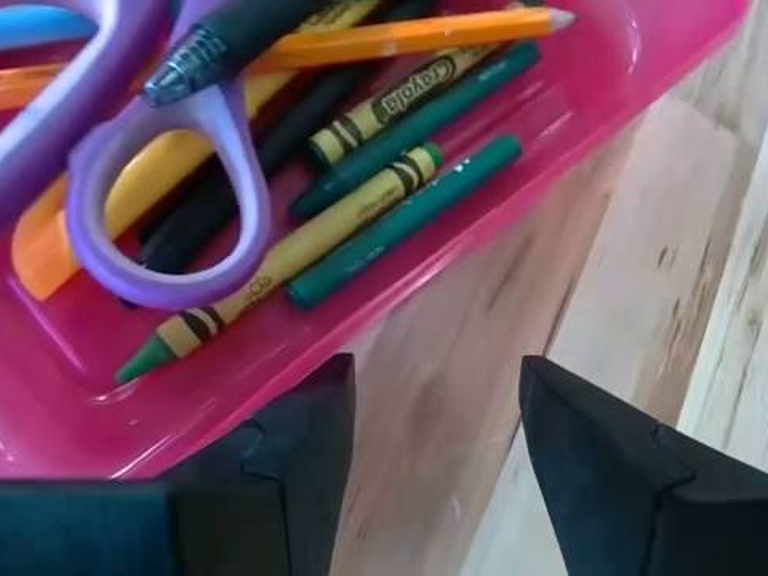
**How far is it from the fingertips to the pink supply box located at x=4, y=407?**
About 9.2 centimetres straight-line.

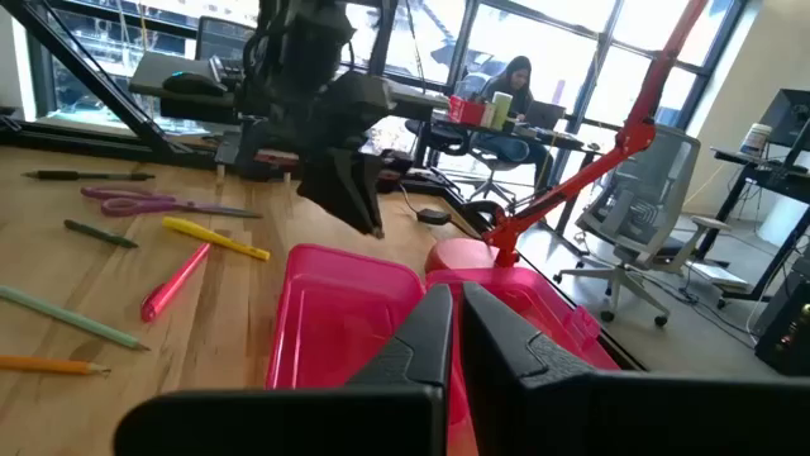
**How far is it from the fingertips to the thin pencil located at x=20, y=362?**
About 32.3 centimetres straight-line.

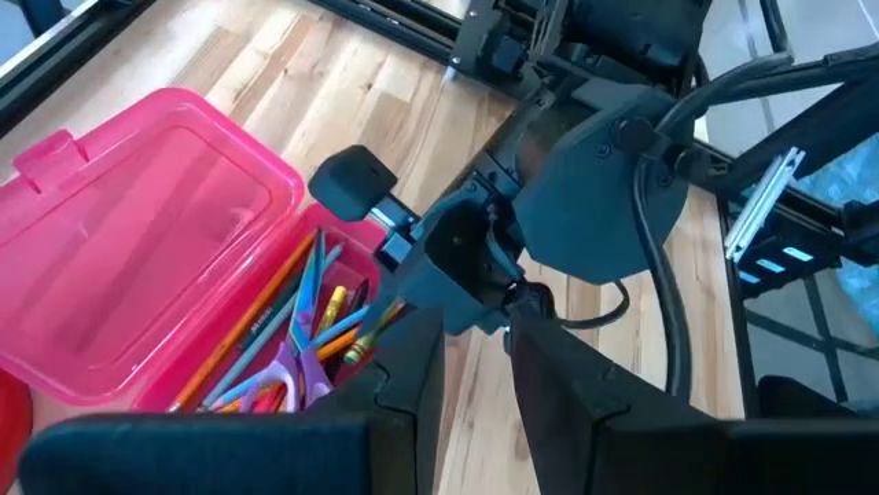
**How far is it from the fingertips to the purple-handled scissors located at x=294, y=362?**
About 23.7 centimetres straight-line.

